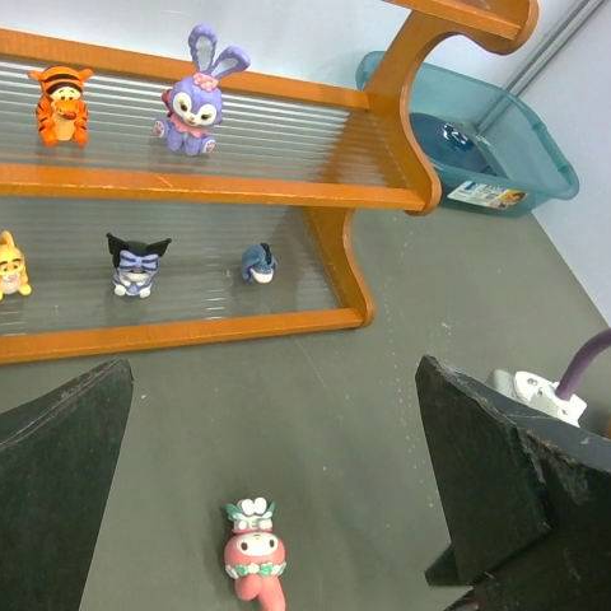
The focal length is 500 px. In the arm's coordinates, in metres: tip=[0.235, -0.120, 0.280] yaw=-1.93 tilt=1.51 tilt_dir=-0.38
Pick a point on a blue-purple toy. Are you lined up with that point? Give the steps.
Blue-purple toy: pixel (257, 264)
Where the gripper would land if lowered straight down: (131, 539)
Gap right in the image ~ 0.070 m
Gap up in the image ~ 0.237 m
Image right, in the arm's axes = (cos(yaw), sin(yaw)) = (cos(-1.93), sin(-1.93)) = (-0.352, -0.936)
Image up, in the arm's axes = (-sin(yaw), cos(yaw)) = (0.936, -0.352)
Move = gap right * image right + gap up * image up = 0.070 * (-0.352, -0.936) + 0.237 * (0.936, -0.352) = (0.197, -0.149) m
New position = tip + move = (0.235, -0.120) + (0.197, -0.149) = (0.432, -0.269) m
Distance to move = sqrt(0.197**2 + (-0.149)**2) = 0.247 m
Lined up (within 0.02 m)? 0.247 >= 0.02, so no
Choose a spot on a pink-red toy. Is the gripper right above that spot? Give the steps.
Pink-red toy: pixel (255, 550)
Where the gripper would land if lowered straight down: (131, 539)
Gap right in the image ~ 0.080 m
Gap up in the image ~ -0.007 m
Image right, in the arm's axes = (cos(yaw), sin(yaw)) = (cos(-1.93), sin(-1.93)) = (-0.352, -0.936)
Image up, in the arm's axes = (-sin(yaw), cos(yaw)) = (0.936, -0.352)
Move = gap right * image right + gap up * image up = 0.080 * (-0.352, -0.936) + (-0.007) * (0.936, -0.352) = (-0.035, -0.072) m
New position = tip + move = (0.235, -0.120) + (-0.035, -0.072) = (0.200, -0.192) m
Distance to move = sqrt((-0.035)**2 + (-0.072)**2) = 0.080 m
Lined up (within 0.02 m)? 0.080 >= 0.02, so no
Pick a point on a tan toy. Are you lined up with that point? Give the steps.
Tan toy: pixel (5, 261)
Where the gripper would land if lowered straight down: (131, 539)
Gap right in the image ~ -0.131 m
Gap up in the image ~ 0.166 m
Image right, in the arm's axes = (cos(yaw), sin(yaw)) = (cos(-1.93), sin(-1.93)) = (-0.352, -0.936)
Image up, in the arm's axes = (-sin(yaw), cos(yaw)) = (0.936, -0.352)
Move = gap right * image right + gap up * image up = -0.131 * (-0.352, -0.936) + 0.166 * (0.936, -0.352) = (0.201, 0.064) m
New position = tip + move = (0.235, -0.120) + (0.201, 0.064) = (0.436, -0.056) m
Distance to move = sqrt(0.201**2 + 0.064**2) = 0.211 m
Lined up (within 0.02 m)? 0.211 >= 0.02, so no
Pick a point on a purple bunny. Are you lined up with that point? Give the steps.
Purple bunny: pixel (192, 102)
Where the gripper would land if lowered straight down: (131, 539)
Gap right in the image ~ -0.031 m (measured parallel to the ground, though from here the point appears right of the landing spot)
Gap up in the image ~ 0.219 m
Image right, in the arm's axes = (cos(yaw), sin(yaw)) = (cos(-1.93), sin(-1.93)) = (-0.352, -0.936)
Image up, in the arm's axes = (-sin(yaw), cos(yaw)) = (0.936, -0.352)
Move = gap right * image right + gap up * image up = -0.031 * (-0.352, -0.936) + 0.219 * (0.936, -0.352) = (0.216, -0.048) m
New position = tip + move = (0.235, -0.120) + (0.216, -0.048) = (0.451, -0.168) m
Distance to move = sqrt(0.216**2 + (-0.048)**2) = 0.221 m
Lined up (within 0.02 m)? 0.221 >= 0.02, so no
